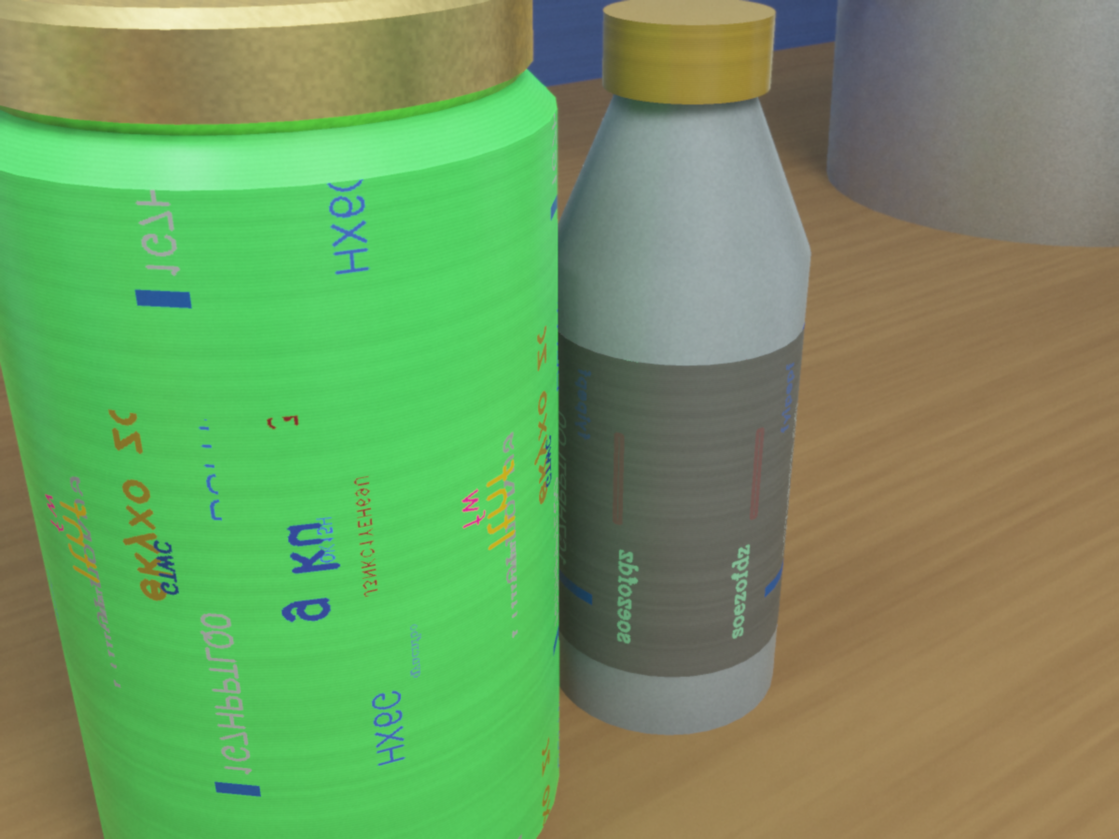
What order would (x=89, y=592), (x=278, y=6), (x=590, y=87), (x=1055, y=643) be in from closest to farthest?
(x=278, y=6) → (x=89, y=592) → (x=1055, y=643) → (x=590, y=87)

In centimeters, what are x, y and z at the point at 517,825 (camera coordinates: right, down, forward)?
(-0.7, 7.1, 22.2)

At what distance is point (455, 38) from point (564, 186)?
463mm

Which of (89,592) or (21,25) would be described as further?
(89,592)

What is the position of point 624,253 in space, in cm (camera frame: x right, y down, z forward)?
(1.1, -2.9, 22.3)

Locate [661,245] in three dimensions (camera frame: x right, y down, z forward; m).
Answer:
(0.018, -0.030, 0.221)

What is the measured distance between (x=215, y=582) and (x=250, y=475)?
0.060 feet

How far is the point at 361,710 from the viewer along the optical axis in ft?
0.622

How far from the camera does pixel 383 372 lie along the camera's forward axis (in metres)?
0.168

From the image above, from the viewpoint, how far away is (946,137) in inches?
21.30

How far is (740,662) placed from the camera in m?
0.262

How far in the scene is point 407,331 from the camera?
0.167m

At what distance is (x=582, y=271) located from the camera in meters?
0.228

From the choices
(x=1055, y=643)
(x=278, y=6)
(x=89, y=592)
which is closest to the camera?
(x=278, y=6)

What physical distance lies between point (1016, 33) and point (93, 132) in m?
0.442

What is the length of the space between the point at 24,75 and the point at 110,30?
15 millimetres

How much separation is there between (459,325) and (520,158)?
0.024 meters

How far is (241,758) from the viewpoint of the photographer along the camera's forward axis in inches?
7.52

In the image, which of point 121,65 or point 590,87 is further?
point 590,87

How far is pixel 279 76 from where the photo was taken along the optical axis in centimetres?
15.0

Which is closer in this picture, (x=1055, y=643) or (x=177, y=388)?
(x=177, y=388)

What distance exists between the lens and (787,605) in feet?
1.005

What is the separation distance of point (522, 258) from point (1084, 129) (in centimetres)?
41.1
